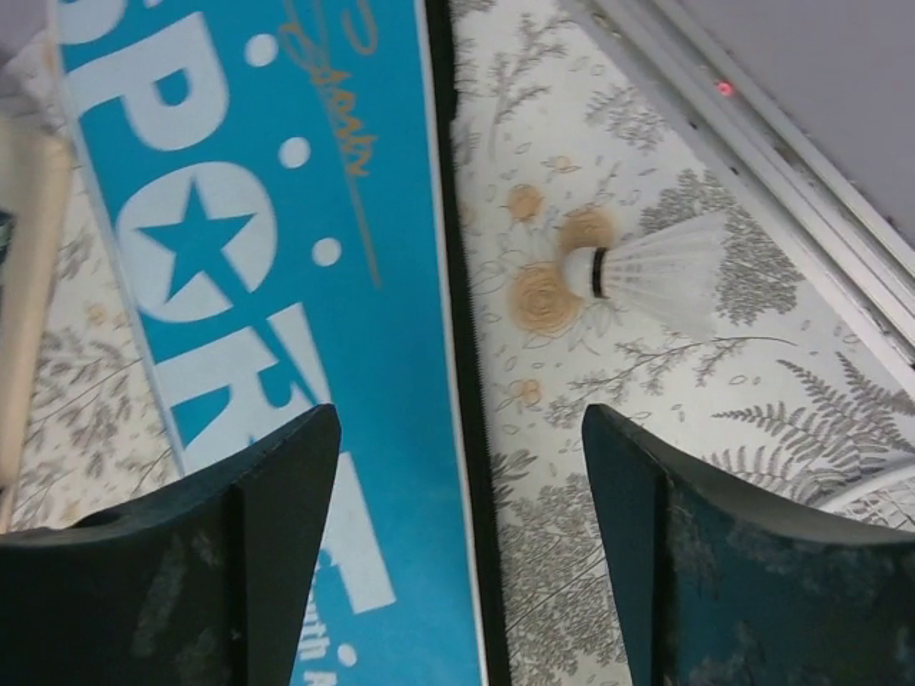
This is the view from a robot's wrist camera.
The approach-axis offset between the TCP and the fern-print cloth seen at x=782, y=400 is 8.2 centimetres.
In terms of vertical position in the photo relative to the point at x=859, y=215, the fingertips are further down.
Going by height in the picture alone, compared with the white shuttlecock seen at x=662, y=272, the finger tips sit lower.
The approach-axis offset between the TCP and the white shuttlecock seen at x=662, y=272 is 13.9 centimetres.
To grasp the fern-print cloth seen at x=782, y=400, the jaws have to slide right.
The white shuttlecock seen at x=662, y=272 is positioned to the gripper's right.
